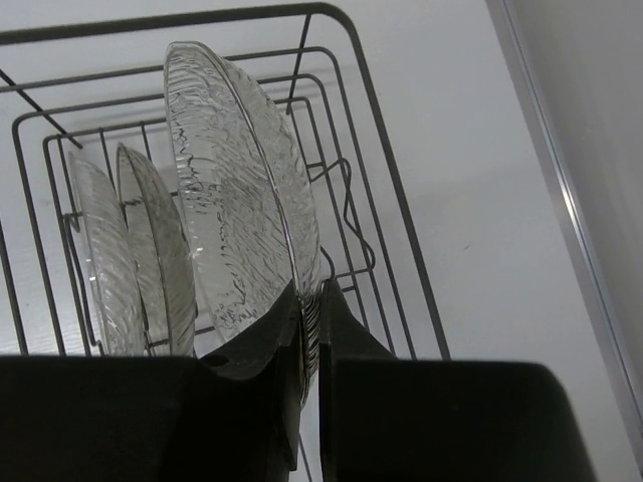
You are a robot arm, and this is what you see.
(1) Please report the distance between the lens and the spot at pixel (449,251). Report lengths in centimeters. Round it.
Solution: 38 centimeters
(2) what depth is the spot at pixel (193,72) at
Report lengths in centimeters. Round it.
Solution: 16 centimeters
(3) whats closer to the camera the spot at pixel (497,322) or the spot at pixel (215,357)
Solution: the spot at pixel (215,357)
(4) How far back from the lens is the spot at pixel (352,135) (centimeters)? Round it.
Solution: 36 centimeters
